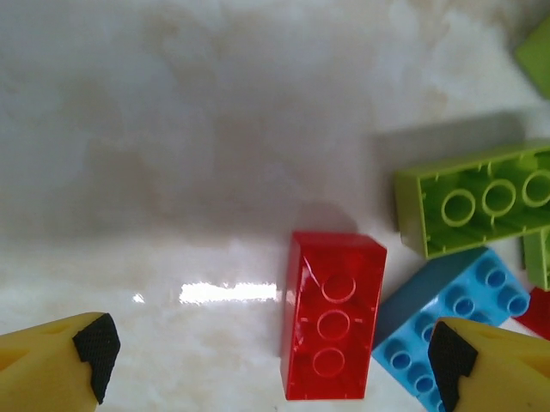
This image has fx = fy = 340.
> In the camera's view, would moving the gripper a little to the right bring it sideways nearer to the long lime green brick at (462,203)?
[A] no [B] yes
B
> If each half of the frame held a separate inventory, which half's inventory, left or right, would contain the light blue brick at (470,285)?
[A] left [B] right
B
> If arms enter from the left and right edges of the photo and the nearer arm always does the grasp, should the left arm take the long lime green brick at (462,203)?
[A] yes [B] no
B
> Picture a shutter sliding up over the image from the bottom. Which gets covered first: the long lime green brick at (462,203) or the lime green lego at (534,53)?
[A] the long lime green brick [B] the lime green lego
A
